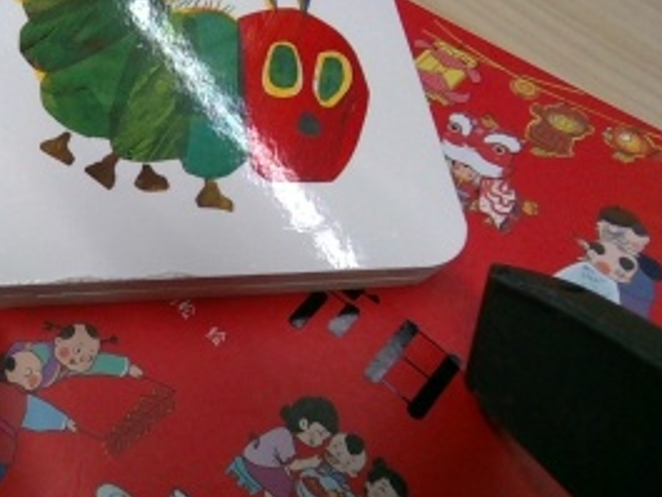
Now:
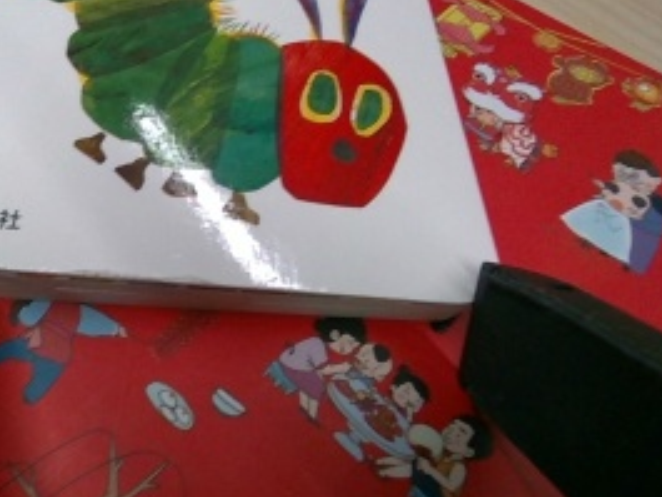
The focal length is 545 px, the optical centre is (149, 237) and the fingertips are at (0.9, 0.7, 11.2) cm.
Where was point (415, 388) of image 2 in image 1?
[392, 485]
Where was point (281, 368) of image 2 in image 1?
[244, 464]
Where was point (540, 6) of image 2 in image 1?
[516, 50]
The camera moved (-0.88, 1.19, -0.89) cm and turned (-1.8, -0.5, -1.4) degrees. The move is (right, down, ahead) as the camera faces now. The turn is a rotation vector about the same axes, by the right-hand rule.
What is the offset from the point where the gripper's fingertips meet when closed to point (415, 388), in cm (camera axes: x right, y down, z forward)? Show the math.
In image 1: (392, 485)
Lens distortion: small
Without the rotation = (392, 485) rotated by (1.8, 0.5, 1.4) degrees = (388, 471)
Disparity in y = 471 − 388 = 83 px
Pixels from centre = 471 − 237 = 234 px
Depth = (focal length × move down − pixels from centre × move ahead) ÷ disparity = (545 × 1.19 − 234 × (-0.89)) ÷ 83 = (648.55 − (-208.26)) ÷ 83 = 856.81 ÷ 83 = 10.3 cm
Right of the camera = (x − centre x) × depth ÷ focal length = (415 − 149) × 10.3 ÷ 545 = 5.0 cm
Down from the camera = (y − centre y) × depth ÷ focal length = (388 − 237) × 10.3 ÷ 545 = 2.9 cm
Offset = (right, down, depth) − fingertips = (5.0, 2.9, 10.3) − (0.9, 0.7, 11.2) = (4.1, 2.2, -0.9) cm
Is that point where the fingertips would close? no
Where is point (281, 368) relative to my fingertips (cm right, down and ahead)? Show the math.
In image 1: (244, 464)
Lens distortion: small
Without the rotation = (244, 464) rotated by (1.8, 0.5, 1.4) degrees = (242, 447)
Disparity in y = 447 − 368 = 79 px
Pixels from centre = 447 − 237 = 210 px
Depth = (focal length × move down − pixels from centre × move ahead) ÷ disparity = (545 × 1.19 − 210 × (-0.89)) ÷ 79 = (648.55 − (-186.9)) ÷ 79 = 835.45 ÷ 79 = 10.6 cm
Right of the camera = (x − centre x) × depth ÷ focal length = (281 − 149) × 10.6 ÷ 545 = 2.6 cm
Down from the camera = (y − centre y) × depth ÷ focal length = (368 − 237) × 10.6 ÷ 545 = 2.5 cm
Offset = (right, down, depth) − fingertips = (2.6, 2.5, 10.6) − (0.9, 0.7, 11.2) = (1.7, 1.8, -0.6) cm
Is that point where the fingertips would close? maybe
